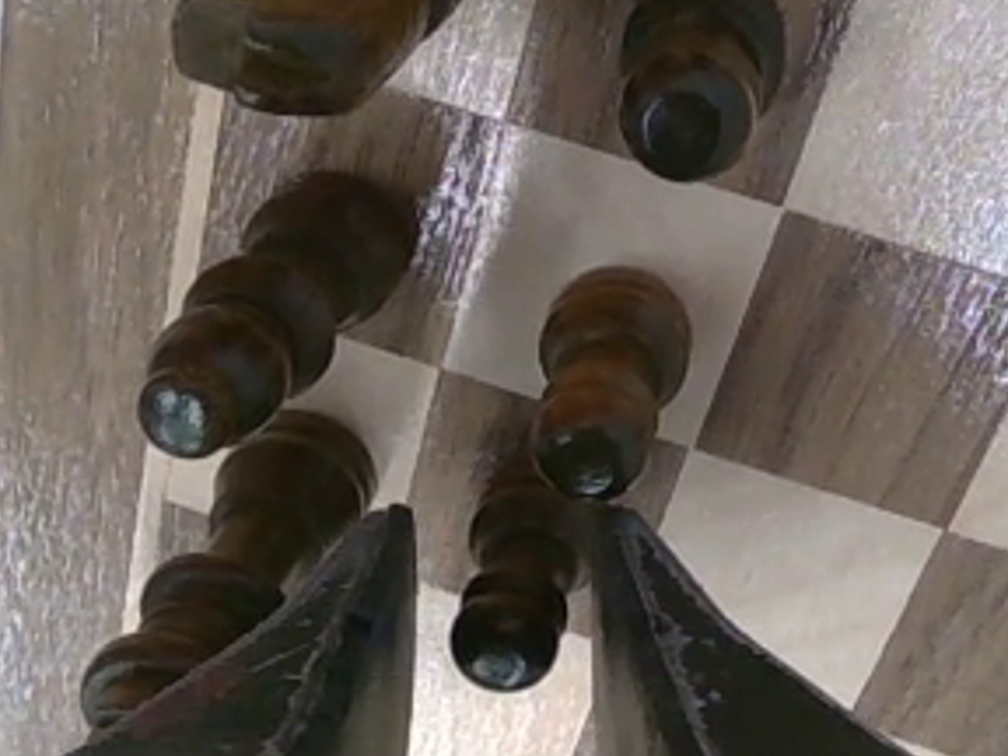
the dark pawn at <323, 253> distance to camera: 0.14 m
